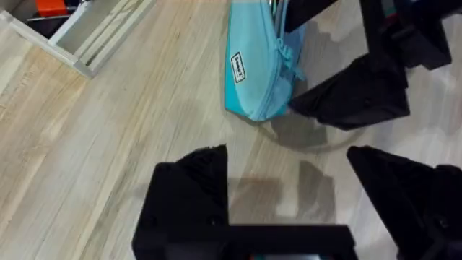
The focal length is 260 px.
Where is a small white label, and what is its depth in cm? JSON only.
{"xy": [236, 60], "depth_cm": 30.2}
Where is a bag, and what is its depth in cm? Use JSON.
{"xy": [262, 50], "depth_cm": 26.4}
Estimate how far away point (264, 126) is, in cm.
33.1
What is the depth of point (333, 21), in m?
0.367
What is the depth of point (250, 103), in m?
0.293
